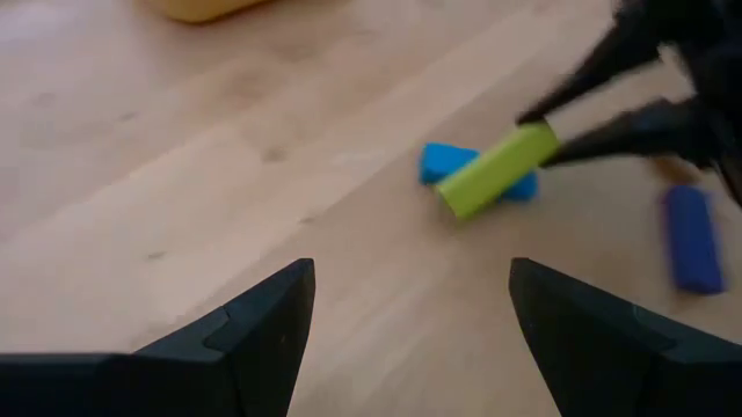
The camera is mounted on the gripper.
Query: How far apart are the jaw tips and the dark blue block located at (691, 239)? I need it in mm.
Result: 247
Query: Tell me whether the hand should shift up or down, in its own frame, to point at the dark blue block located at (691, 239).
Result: down
